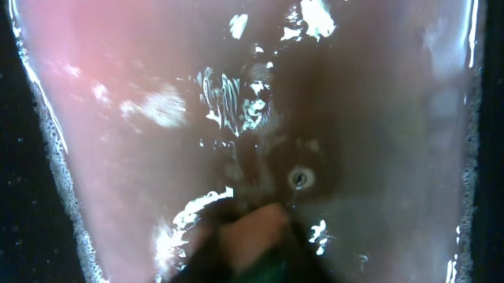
- whats the distance to the green-and-tan sponge at (248, 237) from the gripper fingers
- 0.3 cm
